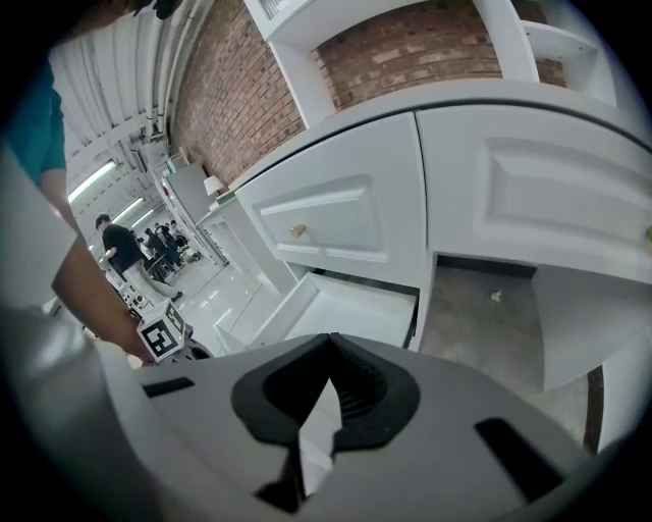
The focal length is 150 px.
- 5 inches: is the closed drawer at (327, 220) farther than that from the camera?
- yes
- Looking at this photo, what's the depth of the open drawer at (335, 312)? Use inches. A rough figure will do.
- 18 inches
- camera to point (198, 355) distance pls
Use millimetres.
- 233 millimetres
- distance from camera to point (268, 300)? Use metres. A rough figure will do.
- 1.16 metres
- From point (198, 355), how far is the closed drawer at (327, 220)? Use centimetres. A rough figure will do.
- 37 centimetres
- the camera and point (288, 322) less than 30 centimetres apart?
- no
